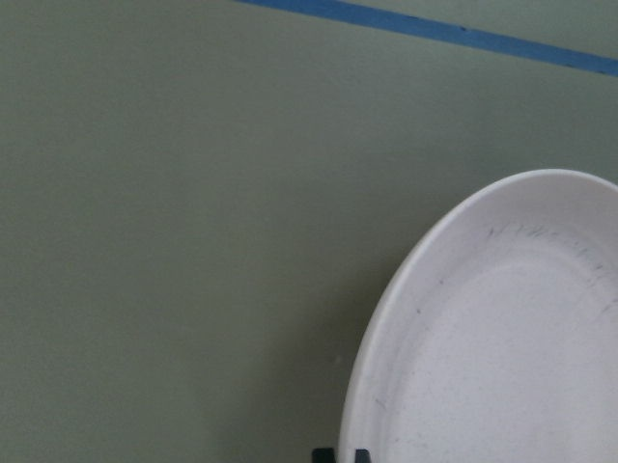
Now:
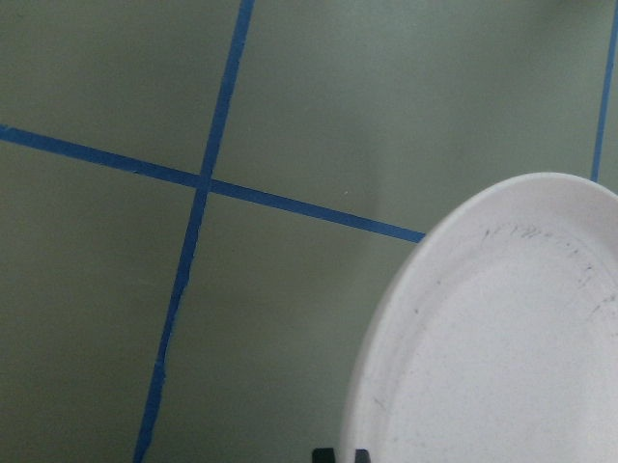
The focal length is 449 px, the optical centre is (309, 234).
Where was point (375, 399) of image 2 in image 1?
moved
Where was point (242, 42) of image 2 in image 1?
out of view
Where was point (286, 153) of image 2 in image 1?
out of view
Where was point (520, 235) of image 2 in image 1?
moved
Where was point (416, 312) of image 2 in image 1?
moved
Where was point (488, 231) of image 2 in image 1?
moved
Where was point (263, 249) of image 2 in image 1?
out of view
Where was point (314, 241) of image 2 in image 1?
out of view
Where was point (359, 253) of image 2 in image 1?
out of view
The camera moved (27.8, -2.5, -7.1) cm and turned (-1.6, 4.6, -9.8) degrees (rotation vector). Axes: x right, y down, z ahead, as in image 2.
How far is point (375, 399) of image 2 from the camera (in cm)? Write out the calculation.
In image 1: it moved, so can't triangulate
Estimated depth ~ 17.4 cm
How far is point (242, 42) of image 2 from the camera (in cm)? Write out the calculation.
In image 1: out of view, so can't triangulate
Estimated depth ~ 34.6 cm
